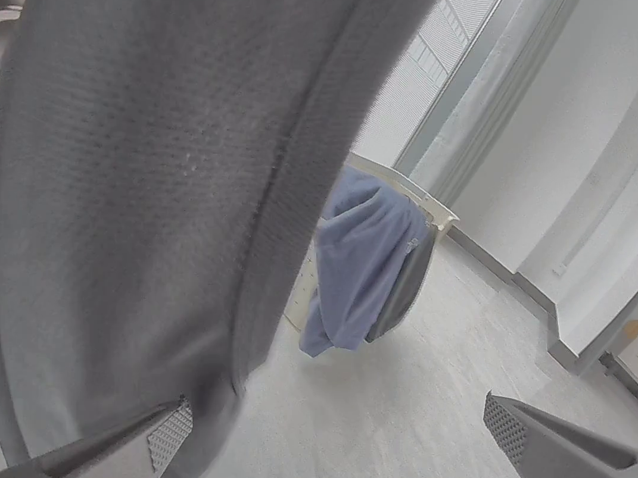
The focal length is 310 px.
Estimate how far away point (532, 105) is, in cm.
183.2
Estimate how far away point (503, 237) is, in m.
2.069
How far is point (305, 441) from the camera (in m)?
0.446
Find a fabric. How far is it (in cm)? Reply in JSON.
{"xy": [369, 227], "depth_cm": 47.8}
